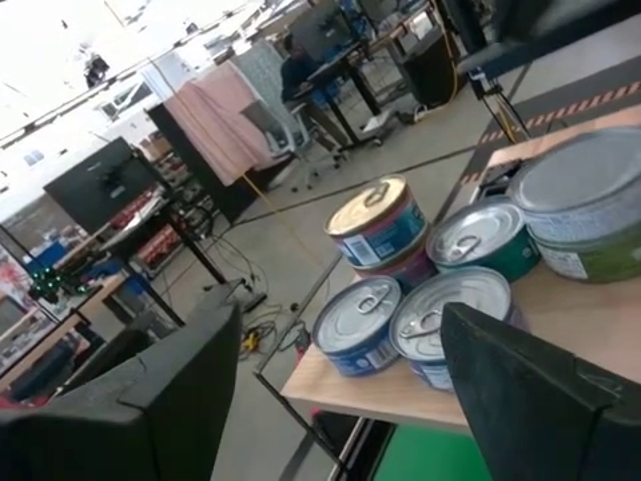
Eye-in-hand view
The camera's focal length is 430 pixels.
Need depth of the surface at (410,273) from the camera. Measure in metres.
0.37 meters
Along the viewing direction, how far away is the surface at (319,202) in metres?
4.10 meters
What distance separates the surface at (6,78) from the camera in metres?
3.78 meters
How much distance separates the camera from the surface at (245,352) in metres?
2.63 meters
Which is nearer to the camera, would you say: the surface at (448,173) or the surface at (565,165)?
The surface at (565,165)
